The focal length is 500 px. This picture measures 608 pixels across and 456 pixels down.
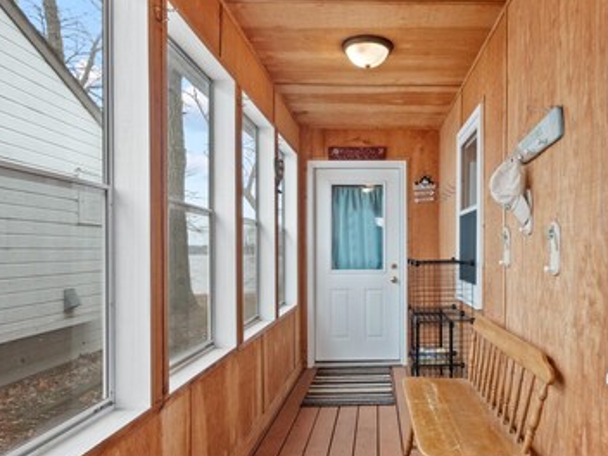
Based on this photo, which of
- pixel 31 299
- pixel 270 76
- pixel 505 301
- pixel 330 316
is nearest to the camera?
pixel 31 299

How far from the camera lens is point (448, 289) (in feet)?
14.5

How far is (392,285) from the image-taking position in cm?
481

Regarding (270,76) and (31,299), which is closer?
(31,299)

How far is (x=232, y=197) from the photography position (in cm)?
268

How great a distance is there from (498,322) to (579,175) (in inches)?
47.6

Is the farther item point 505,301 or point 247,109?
point 247,109

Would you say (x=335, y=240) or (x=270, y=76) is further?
(x=335, y=240)

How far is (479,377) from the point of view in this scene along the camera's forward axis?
8.39 ft

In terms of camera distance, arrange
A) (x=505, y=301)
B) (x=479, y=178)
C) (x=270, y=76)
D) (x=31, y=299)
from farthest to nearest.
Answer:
(x=270, y=76), (x=479, y=178), (x=505, y=301), (x=31, y=299)

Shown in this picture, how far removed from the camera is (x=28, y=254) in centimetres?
137

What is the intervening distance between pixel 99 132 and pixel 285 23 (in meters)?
1.40

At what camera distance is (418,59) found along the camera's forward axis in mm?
3142

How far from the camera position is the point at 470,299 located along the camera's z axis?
133 inches

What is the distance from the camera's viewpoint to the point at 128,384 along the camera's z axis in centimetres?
171

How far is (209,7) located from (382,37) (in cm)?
96

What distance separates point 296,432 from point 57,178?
7.54ft

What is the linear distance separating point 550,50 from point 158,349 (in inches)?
68.7

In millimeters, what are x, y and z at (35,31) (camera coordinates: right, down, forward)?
(-655, -490, 1436)

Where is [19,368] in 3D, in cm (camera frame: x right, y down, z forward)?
(-66, 34, 134)

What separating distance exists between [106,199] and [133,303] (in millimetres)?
337

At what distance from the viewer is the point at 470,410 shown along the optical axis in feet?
7.24

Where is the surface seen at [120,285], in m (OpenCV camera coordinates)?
(-0.56, 0.19, 1.73)
